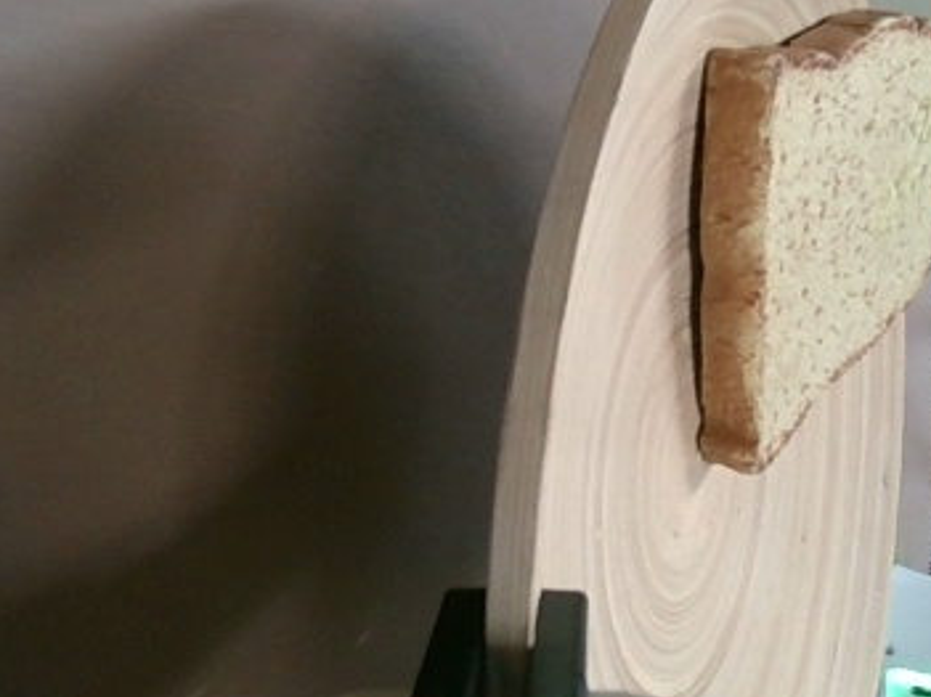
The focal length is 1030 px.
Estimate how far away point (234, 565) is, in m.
0.212
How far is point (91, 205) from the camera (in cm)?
18.4
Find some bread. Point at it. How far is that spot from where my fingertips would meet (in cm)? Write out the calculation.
Where the fingertips would meet: at (511, 691), depth ≈ 16.4 cm
Bread: at (828, 125), depth ≈ 23.7 cm
Forward = object depth - fingertip depth = 23.7 - 16.4 = 7.3 cm
Right of the fingertips ≈ 6.9 cm
Down from the fingertips ≈ -10.3 cm
Total distance = √(forward² + right² + down²) = √(7.3² + 6.9² + (-10.3)²) = 14.4 cm
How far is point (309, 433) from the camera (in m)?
0.234
